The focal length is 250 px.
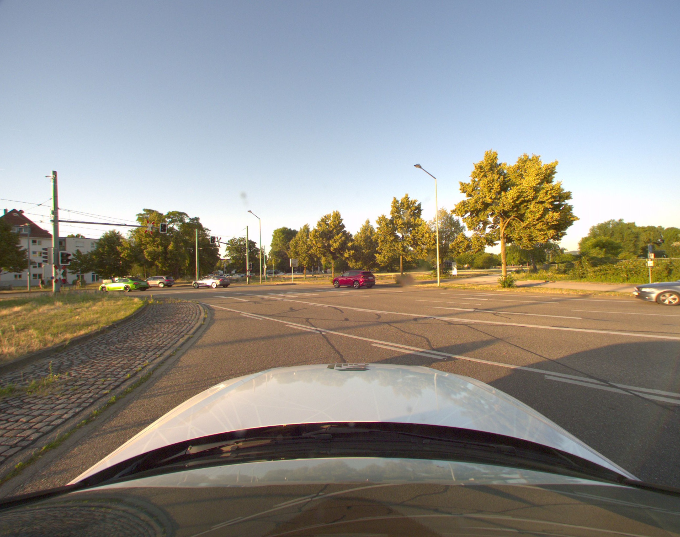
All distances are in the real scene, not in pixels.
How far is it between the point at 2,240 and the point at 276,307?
49.1 metres

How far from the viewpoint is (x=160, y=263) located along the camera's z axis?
130ft

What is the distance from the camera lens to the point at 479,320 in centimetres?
772

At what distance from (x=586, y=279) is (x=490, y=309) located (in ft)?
65.8

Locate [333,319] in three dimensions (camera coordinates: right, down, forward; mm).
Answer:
(-375, 1667, 8161)

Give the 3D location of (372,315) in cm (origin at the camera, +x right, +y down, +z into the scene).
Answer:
(95, 162, 855)

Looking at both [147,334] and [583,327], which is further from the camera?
[583,327]

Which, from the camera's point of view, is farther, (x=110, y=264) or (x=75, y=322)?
(x=110, y=264)

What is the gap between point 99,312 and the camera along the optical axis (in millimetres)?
8923

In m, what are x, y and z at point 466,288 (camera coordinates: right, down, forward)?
(9.17, 1.59, 19.12)

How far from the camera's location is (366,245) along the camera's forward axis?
39.2 metres

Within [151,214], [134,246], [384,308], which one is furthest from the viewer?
[134,246]

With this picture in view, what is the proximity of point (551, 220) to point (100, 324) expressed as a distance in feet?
71.9

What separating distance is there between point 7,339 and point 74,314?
3.89m

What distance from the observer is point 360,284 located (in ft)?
72.7

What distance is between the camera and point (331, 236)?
109 ft

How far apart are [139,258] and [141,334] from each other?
44.3 m

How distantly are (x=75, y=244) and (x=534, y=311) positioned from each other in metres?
97.3

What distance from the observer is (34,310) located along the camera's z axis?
10.0 m

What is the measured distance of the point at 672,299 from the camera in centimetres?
1028

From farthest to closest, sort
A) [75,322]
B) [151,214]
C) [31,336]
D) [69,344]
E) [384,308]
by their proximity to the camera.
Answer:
1. [151,214]
2. [384,308]
3. [75,322]
4. [31,336]
5. [69,344]

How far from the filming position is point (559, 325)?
680 centimetres

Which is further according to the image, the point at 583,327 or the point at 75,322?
the point at 75,322
